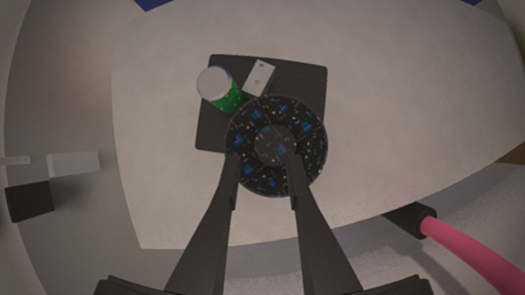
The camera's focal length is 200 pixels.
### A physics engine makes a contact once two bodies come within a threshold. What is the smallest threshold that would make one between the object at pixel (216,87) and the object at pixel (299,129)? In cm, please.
1.5

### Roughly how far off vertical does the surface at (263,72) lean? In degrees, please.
90

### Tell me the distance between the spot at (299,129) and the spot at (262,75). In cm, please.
12.0

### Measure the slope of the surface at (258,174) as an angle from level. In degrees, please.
59

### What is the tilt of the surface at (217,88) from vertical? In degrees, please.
90

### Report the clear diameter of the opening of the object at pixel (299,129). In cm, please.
16.5

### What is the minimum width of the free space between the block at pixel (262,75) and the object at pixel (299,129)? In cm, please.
0.8

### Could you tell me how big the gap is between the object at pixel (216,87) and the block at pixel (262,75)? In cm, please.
0.4

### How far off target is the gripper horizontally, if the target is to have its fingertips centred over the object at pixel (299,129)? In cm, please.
1.7

